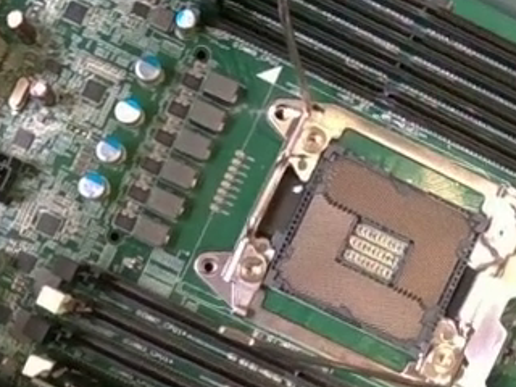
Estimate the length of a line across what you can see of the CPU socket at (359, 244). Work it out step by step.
True size ≈ 8.6 cm
Edges: (259, 197), (504, 313)
Apparent size = √((504 - 259)² + (313 - 197)²) = 271 px
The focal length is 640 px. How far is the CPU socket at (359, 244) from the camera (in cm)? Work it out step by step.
Depth = focal length × true size / apparent size = 640 × 8.6 / 271 = 20.3 cm
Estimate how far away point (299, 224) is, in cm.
20.9
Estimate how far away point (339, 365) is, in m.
0.21
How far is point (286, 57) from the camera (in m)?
0.21
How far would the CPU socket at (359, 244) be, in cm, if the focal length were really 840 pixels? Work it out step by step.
Depth = focal length × true size / apparent size = 840 × 8.6 / 271 = 26.7 cm
